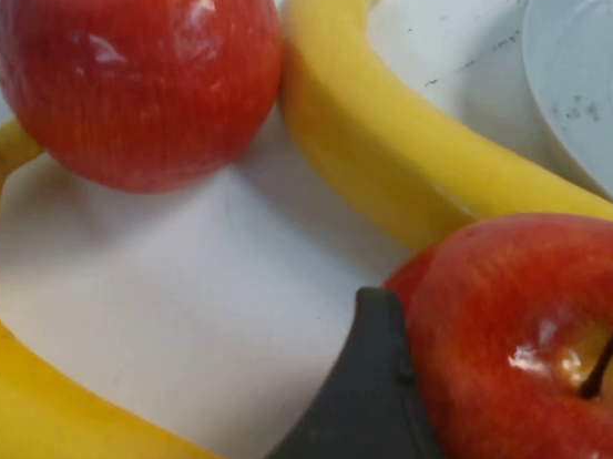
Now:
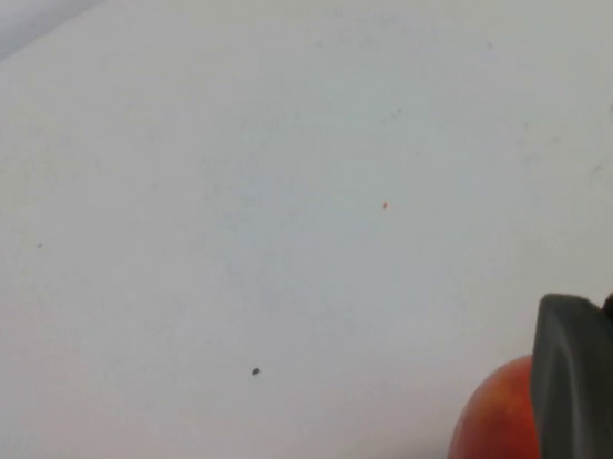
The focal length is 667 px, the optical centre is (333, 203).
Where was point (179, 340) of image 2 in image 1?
out of view
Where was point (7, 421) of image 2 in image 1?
out of view
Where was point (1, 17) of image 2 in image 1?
out of view
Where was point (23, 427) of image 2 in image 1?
out of view
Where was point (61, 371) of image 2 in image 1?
out of view
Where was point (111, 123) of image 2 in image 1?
out of view
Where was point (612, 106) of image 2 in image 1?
out of view
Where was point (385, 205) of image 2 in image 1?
out of view
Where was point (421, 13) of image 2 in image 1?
out of view
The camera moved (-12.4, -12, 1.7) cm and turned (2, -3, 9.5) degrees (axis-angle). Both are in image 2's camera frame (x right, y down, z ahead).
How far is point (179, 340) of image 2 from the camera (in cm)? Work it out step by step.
Match in image 1: out of view, so can't triangulate
Depth ≈ 28.8 cm
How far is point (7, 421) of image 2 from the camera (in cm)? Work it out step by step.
Match in image 1: out of view, so can't triangulate
Depth ≈ 27.8 cm
